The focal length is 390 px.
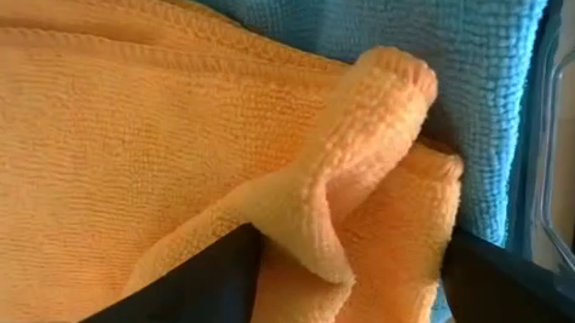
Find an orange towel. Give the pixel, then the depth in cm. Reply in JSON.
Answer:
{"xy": [116, 116], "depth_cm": 12.8}

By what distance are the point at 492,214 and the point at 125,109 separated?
0.110 m

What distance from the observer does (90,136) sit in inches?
5.17

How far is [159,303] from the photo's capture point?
0.062 m

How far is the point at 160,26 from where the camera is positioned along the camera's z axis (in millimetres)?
121

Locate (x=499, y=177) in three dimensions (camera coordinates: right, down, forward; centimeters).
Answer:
(5.0, 0.4, 8.9)

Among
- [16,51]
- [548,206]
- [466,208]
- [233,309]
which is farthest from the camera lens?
[548,206]

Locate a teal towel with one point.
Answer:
(418, 7)

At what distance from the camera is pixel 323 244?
0.085 meters

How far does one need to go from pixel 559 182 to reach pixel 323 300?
0.580 feet

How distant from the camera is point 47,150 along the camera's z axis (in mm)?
135

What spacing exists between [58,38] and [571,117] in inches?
8.95

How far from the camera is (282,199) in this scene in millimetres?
85

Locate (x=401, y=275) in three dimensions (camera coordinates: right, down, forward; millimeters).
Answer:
(30, 30, 99)

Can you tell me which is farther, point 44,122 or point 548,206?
point 548,206

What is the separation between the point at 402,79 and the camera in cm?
8.1

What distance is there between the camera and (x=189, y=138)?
12.3 centimetres

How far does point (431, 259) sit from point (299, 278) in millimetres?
33

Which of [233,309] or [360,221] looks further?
[360,221]
